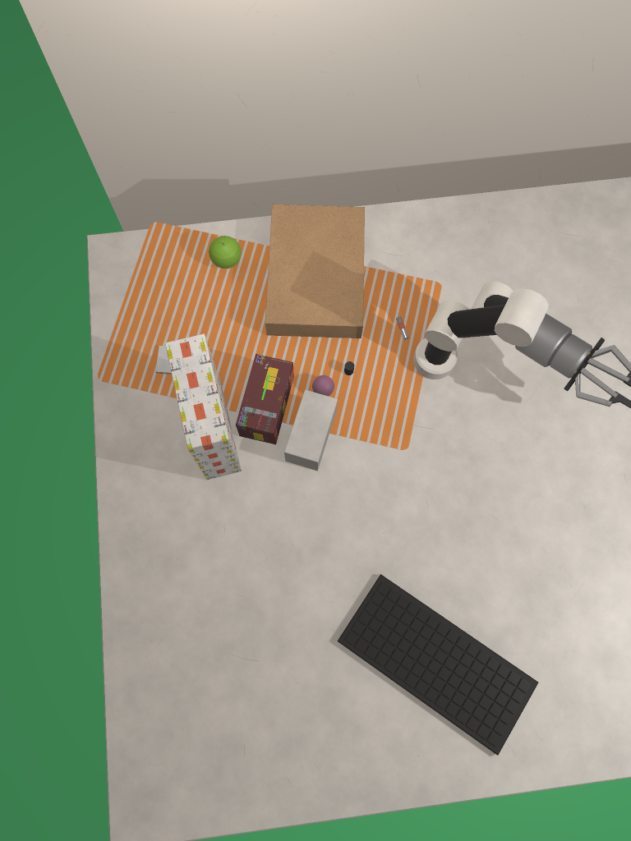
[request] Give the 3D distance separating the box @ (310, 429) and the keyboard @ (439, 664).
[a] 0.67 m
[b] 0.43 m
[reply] [b]
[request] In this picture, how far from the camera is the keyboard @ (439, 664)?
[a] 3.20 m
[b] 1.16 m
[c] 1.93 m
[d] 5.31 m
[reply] [b]
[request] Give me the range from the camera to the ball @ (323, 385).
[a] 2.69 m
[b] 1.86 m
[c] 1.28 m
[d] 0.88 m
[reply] [c]
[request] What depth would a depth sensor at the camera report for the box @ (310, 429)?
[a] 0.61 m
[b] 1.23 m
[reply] [b]
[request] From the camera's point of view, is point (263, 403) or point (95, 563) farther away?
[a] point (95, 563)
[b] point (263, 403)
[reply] [a]
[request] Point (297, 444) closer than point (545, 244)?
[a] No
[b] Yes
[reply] [b]
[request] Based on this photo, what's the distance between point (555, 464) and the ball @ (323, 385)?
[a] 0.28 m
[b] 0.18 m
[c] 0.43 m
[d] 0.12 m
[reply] [c]
